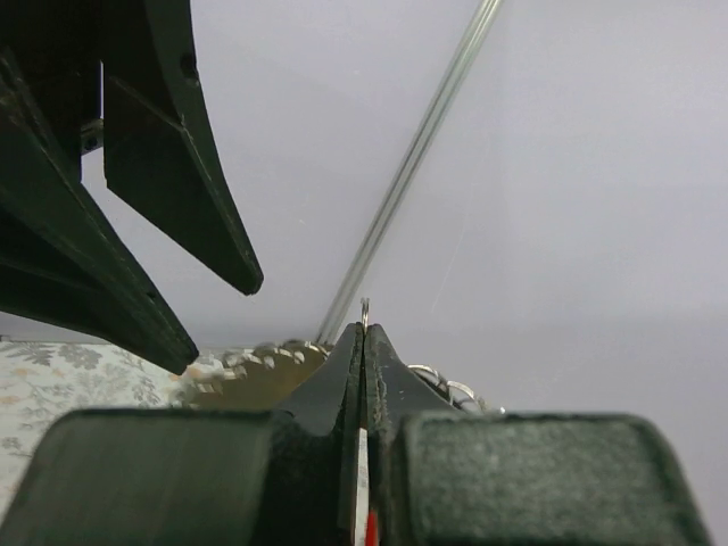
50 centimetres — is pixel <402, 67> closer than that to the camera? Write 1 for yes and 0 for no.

0

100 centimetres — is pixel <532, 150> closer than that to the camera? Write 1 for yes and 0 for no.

1

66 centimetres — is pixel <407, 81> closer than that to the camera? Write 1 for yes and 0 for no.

0

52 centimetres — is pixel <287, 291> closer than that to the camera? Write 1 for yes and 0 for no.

0

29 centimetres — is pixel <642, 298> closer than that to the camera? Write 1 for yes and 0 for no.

0

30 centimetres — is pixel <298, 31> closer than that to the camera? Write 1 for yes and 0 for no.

0

